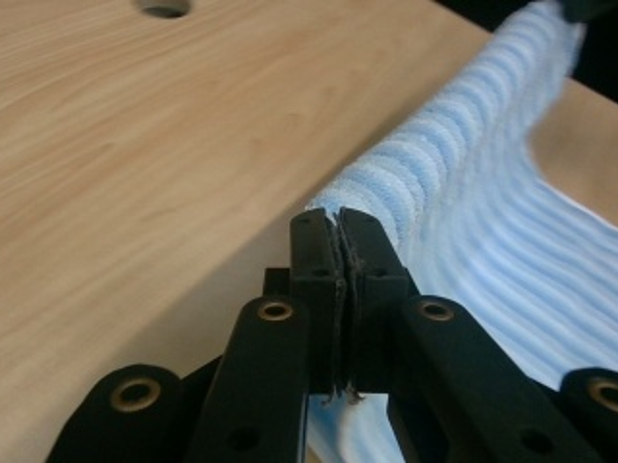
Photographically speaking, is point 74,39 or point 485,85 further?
point 74,39

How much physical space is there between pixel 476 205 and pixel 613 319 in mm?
108

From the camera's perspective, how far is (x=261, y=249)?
241 millimetres

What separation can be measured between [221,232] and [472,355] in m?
0.19

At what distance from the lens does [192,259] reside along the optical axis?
228 mm

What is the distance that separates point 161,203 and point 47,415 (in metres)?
0.12

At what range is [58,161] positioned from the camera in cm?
24.4

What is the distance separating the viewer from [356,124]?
32.2 cm

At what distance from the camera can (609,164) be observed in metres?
0.36

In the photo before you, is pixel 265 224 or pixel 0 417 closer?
pixel 0 417

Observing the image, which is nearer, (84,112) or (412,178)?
(412,178)

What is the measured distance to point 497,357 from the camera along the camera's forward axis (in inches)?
2.50

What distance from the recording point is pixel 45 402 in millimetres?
174

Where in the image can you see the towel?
[479, 164]

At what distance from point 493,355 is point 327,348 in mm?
31

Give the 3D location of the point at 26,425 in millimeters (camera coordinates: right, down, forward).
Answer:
(-118, 81, 168)

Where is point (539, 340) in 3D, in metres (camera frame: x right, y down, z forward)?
(0.133, 0.063, 0.247)

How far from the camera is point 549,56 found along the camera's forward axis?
0.24 metres
